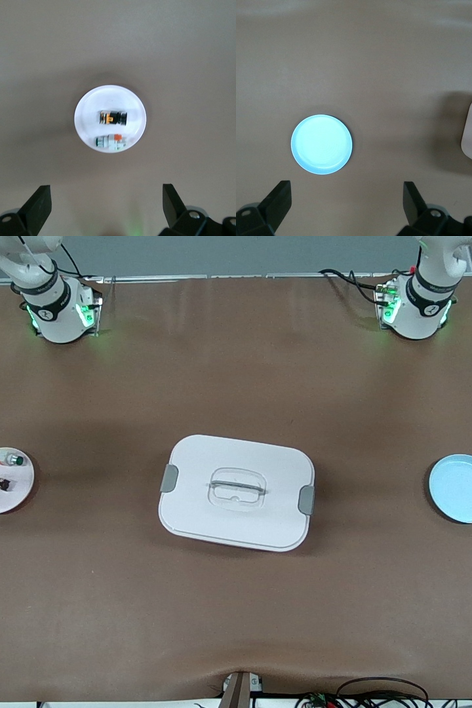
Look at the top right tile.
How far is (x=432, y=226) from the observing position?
0.302ft

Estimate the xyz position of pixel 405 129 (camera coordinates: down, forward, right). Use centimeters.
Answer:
(3.4, 58.8, 16.0)

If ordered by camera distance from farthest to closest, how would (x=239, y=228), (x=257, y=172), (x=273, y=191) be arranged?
(x=257, y=172) → (x=273, y=191) → (x=239, y=228)

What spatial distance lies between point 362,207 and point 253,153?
38.8 cm

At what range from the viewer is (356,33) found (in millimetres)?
563

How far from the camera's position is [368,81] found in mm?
577

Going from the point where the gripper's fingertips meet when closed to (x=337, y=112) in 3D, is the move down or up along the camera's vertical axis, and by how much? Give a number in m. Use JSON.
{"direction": "up", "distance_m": 0.081}

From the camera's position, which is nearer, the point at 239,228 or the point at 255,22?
the point at 239,228

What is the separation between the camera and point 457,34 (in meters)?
0.56

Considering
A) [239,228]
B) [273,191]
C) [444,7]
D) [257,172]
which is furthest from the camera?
[257,172]

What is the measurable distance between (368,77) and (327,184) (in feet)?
1.19

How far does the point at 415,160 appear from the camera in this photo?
597 millimetres

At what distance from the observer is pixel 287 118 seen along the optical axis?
0.59 metres

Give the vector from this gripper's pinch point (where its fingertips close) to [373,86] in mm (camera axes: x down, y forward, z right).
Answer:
(-159, 414, 65)

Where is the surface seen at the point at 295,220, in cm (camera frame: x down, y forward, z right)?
(33.9, 62.6, -19.4)

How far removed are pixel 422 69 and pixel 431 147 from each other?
0.24 metres

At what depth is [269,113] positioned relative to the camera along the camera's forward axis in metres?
0.59

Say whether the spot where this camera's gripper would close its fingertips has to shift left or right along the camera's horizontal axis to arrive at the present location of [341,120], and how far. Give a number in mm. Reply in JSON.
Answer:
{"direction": "left", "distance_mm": 32}

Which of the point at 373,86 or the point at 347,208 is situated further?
the point at 347,208

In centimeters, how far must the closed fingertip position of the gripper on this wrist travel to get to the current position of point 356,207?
50.7

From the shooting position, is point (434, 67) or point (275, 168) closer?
point (434, 67)

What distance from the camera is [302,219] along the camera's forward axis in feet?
2.05

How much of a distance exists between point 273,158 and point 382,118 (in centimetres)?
36.6

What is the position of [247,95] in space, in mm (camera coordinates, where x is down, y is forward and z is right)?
(-70, 589, -325)

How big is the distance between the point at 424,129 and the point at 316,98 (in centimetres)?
34.8

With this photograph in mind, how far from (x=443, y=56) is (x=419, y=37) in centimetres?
9.3

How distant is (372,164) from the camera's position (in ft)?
1.97
